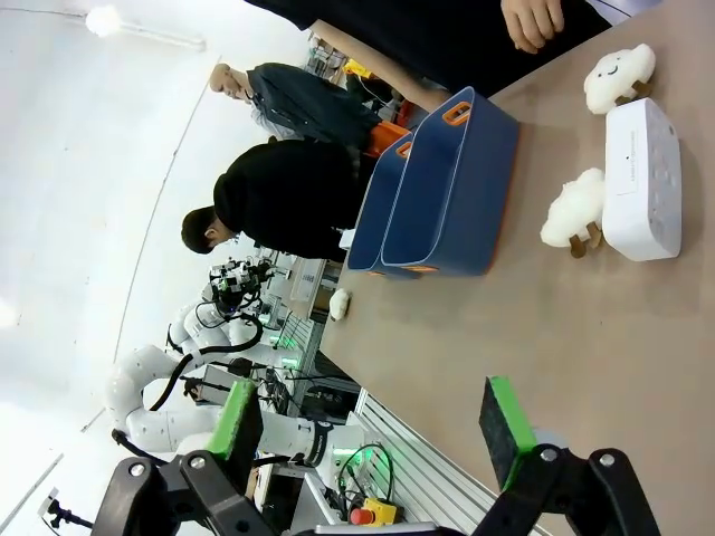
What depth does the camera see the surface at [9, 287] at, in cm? 379.5 cm.
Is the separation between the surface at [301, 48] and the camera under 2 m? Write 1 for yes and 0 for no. 0
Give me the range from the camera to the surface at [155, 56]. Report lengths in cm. 411.5 cm.
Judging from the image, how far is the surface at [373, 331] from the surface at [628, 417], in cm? 63.7 cm.
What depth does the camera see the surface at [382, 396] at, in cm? 73.3 cm.
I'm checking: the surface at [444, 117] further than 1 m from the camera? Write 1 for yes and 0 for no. 0
